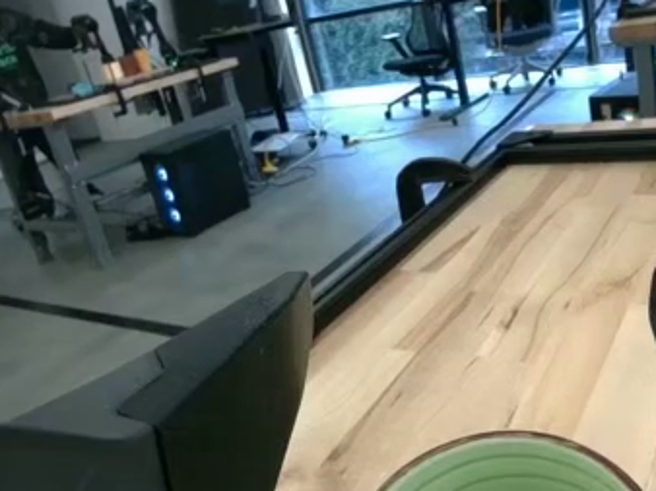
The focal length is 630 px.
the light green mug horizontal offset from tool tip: Left 0.4 cm
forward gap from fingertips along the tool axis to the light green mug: 4.7 cm
